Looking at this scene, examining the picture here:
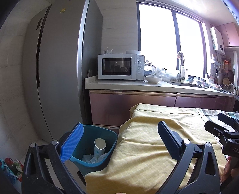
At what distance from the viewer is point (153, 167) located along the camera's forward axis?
153 mm

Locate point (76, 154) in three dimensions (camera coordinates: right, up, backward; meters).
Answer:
(-0.204, -0.267, -0.329)

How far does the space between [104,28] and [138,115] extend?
4.086ft

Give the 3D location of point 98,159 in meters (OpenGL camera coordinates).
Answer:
(-0.087, -0.247, -0.292)

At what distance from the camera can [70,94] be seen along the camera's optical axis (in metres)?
0.619

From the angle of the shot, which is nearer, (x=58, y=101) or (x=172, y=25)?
(x=58, y=101)

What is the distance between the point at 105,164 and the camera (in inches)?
8.86

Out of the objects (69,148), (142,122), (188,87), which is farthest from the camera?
(188,87)

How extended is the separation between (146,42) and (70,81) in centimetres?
117.0

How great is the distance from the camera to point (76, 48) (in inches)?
20.58

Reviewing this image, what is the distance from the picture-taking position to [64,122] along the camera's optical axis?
2.302 feet

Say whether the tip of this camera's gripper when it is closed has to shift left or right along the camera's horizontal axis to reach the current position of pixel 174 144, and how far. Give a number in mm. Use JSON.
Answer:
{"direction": "right", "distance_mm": 50}

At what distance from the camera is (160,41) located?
1135mm

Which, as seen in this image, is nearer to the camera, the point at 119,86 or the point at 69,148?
the point at 69,148

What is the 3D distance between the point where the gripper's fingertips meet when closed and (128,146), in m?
0.137

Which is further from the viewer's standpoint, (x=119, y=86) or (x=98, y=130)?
(x=119, y=86)

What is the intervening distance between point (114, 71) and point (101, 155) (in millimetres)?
724

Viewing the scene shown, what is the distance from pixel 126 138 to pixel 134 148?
0.043 metres

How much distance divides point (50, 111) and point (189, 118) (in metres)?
1.069

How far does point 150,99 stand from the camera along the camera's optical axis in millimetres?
688

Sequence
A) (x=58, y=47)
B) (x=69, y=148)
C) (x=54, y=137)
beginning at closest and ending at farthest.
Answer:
(x=69, y=148) < (x=58, y=47) < (x=54, y=137)

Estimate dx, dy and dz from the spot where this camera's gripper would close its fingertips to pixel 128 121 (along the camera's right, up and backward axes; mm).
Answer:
(33, -64, -220)

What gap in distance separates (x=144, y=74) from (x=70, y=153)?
116.7cm

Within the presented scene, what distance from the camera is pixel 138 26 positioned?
1025mm

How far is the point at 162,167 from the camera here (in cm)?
14.8

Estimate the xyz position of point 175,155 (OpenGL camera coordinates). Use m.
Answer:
(0.051, -0.055, -0.060)

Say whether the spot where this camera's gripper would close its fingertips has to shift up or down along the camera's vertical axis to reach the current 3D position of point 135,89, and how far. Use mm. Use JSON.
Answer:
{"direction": "up", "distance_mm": 85}
